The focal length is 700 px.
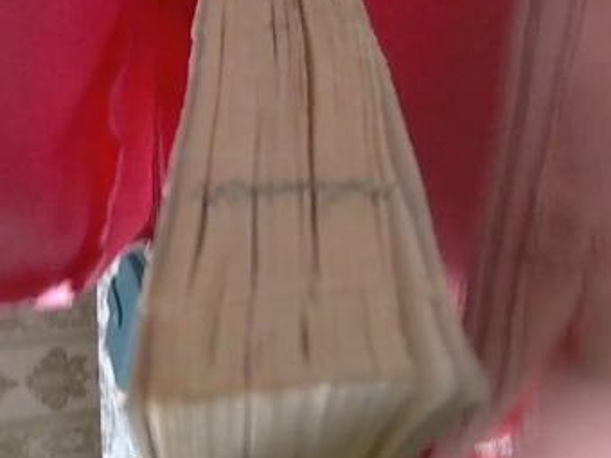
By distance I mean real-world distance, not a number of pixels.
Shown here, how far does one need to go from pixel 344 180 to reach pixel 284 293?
1.3 centimetres

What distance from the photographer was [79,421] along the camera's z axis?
772mm

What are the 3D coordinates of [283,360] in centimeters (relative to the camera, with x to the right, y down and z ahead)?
(-0.2, 0.9, 4.9)

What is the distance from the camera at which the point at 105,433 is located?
710mm

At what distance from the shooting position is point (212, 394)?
0.047 m

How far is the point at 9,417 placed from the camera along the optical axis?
730mm

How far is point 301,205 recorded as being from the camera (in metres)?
0.057

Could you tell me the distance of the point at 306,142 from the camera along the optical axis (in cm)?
6.2

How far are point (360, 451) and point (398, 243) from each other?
1.6 cm

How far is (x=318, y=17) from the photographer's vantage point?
0.071m

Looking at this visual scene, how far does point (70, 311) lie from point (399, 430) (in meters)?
0.772

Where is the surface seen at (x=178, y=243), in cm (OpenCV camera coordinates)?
(-1.0, 0.1, 5.3)

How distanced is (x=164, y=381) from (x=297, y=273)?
0.013 meters

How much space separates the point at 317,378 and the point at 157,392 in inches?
0.42

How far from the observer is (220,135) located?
0.060m

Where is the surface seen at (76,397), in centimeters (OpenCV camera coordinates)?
(-25.6, 18.9, 77.1)

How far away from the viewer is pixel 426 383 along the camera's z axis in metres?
0.050
